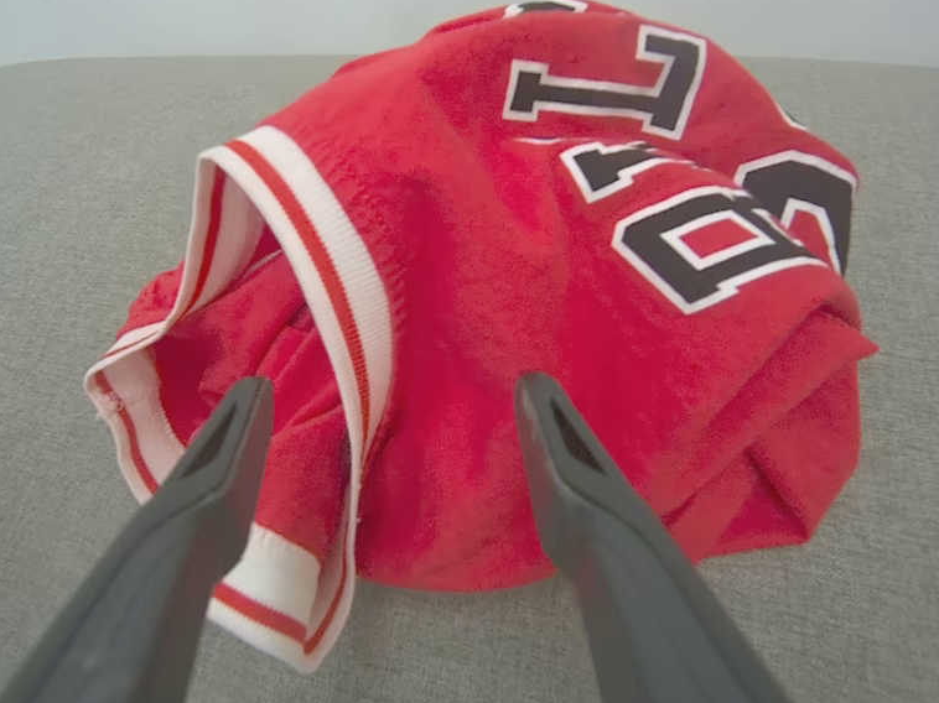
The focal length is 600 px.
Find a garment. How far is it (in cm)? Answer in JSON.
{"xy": [563, 230], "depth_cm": 14.1}
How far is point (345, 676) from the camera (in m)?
0.16
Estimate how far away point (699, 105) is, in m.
0.16
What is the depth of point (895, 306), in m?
0.20
